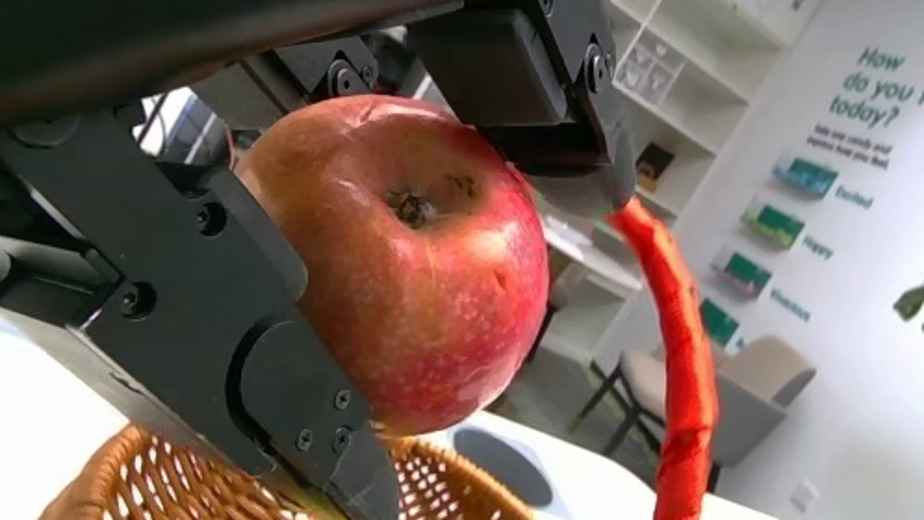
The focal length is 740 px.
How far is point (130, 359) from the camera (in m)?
0.077
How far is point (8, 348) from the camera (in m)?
0.366
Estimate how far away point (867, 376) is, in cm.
270.6
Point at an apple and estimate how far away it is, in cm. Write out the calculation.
Location: (410, 225)
Endpoints: (344, 97), (486, 401)
Size in the image = √((486 - 344)² + (401 - 97)²) = 336 px
Physical size ≈ 6.4 cm
Distance from the camera = focal length × physical size / size in the image = 740 × 6.4 / 336 = 14.1 cm
